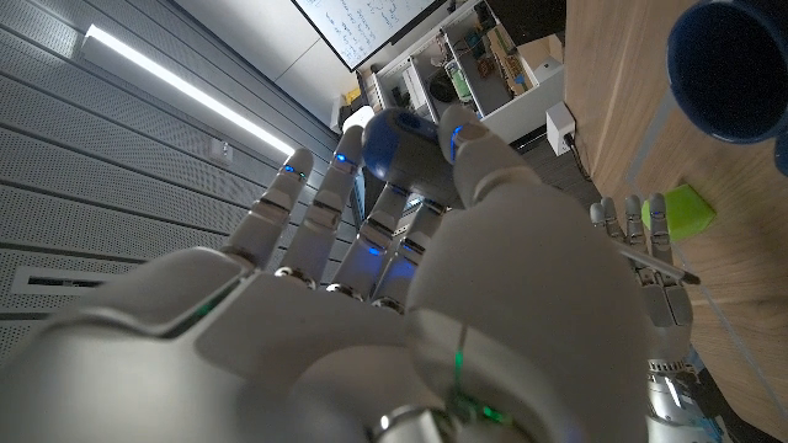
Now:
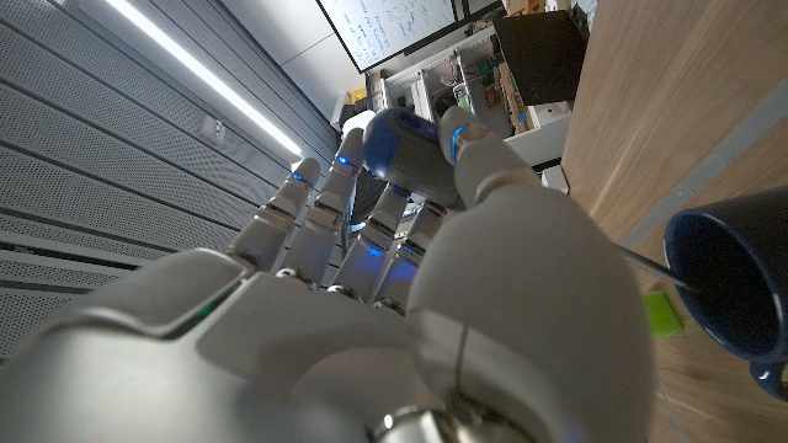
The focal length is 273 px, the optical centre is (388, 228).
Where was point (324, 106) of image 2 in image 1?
[322, 113]
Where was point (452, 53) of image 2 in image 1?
[438, 32]
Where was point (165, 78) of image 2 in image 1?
[170, 110]
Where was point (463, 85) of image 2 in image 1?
[454, 61]
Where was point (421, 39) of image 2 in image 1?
[405, 25]
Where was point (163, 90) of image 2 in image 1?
[170, 121]
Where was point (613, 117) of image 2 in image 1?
[606, 19]
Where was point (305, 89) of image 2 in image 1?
[301, 99]
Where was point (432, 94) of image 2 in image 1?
[425, 78]
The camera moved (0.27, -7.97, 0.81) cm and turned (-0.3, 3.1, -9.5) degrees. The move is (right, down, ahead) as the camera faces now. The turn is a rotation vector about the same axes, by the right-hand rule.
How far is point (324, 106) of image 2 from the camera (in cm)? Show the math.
In image 1: (322, 113)
Lens distortion: small, but non-square pixels can throw off triangulation
Depth by eye ≈ 274.5 cm
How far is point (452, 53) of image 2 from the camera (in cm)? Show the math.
In image 1: (438, 32)
Lens distortion: small, but non-square pixels can throw off triangulation
Depth by eye ≈ 219.4 cm
